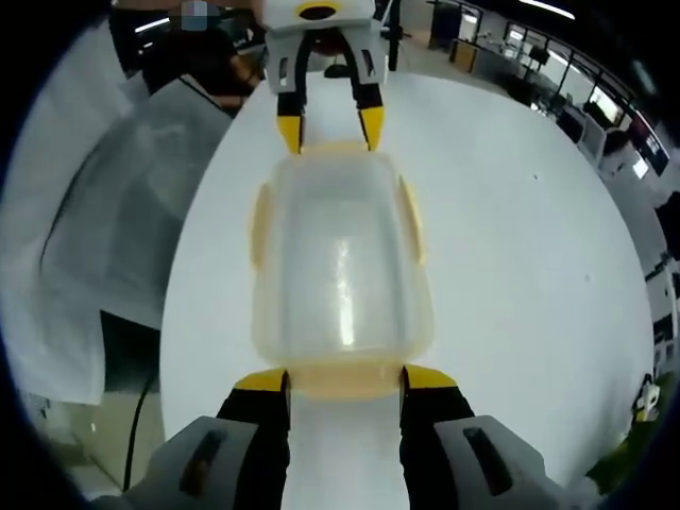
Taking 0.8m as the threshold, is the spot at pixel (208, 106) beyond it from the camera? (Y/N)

N.

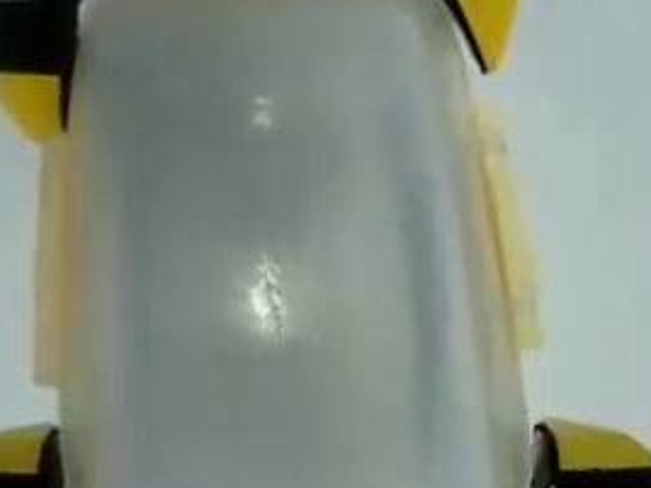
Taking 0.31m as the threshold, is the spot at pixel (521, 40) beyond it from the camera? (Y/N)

N.

